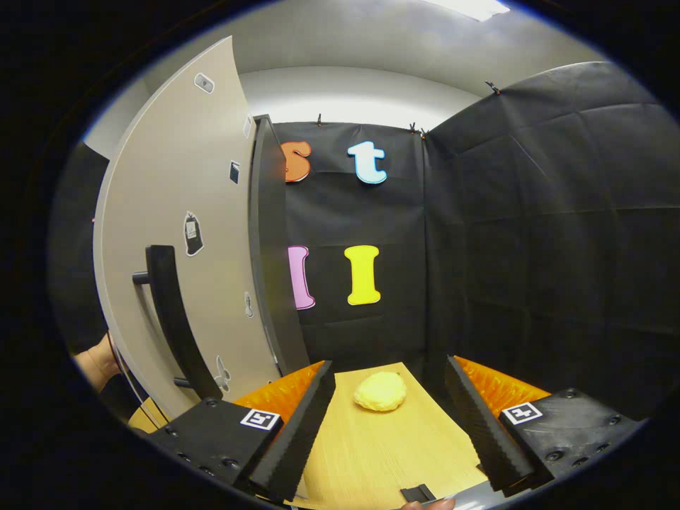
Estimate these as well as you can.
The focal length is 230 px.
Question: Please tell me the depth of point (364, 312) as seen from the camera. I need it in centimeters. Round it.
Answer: 87 centimeters.

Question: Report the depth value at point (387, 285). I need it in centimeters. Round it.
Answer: 88 centimeters or so.

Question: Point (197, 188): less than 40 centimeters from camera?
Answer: Yes

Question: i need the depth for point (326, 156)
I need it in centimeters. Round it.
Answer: Around 85 centimeters.

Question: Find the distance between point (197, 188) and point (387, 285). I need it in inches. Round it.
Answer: Roughly 31 inches.

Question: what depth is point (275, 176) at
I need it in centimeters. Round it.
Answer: Its depth is about 50 centimeters.

